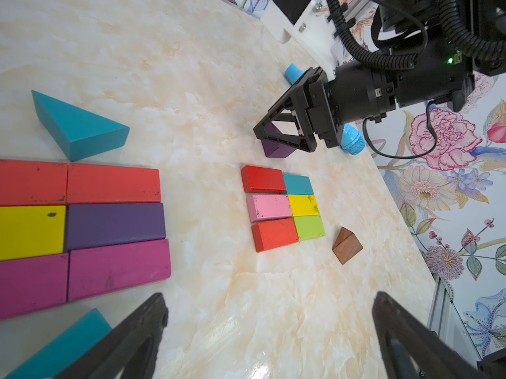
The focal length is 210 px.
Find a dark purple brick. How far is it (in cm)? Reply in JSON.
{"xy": [100, 224], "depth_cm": 15.2}
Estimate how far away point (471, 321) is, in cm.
56.1
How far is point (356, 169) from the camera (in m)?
0.505
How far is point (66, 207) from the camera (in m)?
0.146
